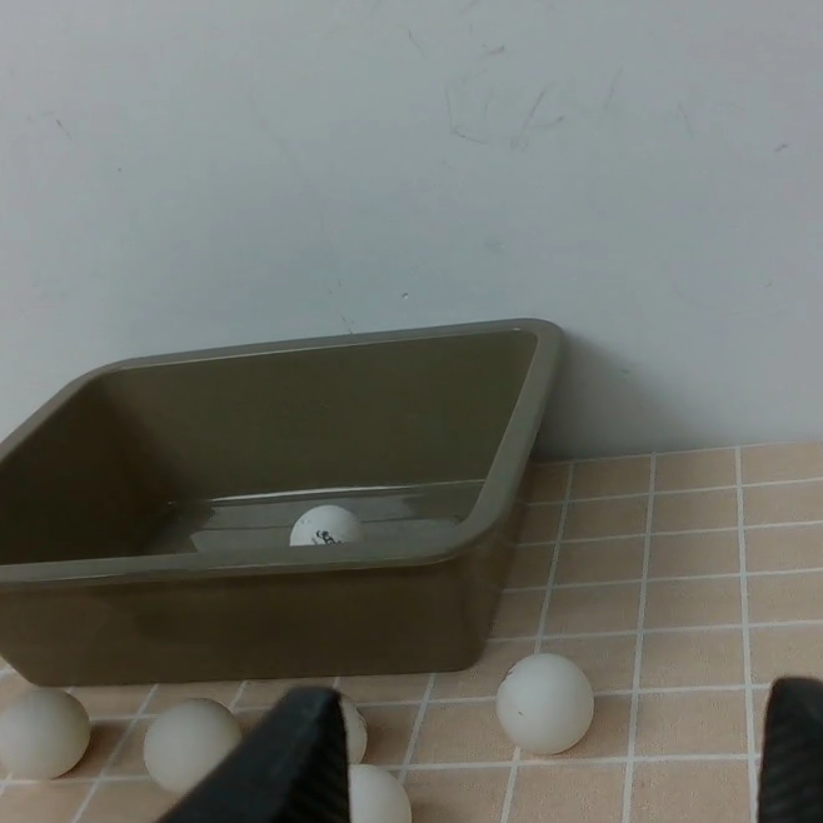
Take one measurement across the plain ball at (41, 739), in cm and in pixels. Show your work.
Real span ≈ 4.0 cm
Endpoints: (41, 688), (41, 779)
Span in pixels = 779 − 688 = 91 px
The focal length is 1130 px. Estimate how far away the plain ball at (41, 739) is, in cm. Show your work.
Depth = focal length × real span / span in pixels = 1130 × 4.0 / 91 = 49.7 cm
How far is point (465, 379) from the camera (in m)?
0.641
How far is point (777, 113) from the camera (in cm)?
55.3
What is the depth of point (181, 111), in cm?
61.0
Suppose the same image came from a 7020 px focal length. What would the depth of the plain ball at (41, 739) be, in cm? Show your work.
Depth = focal length × real span / span in pixels = 7020 × 4.0 / 91 = 308.6 cm
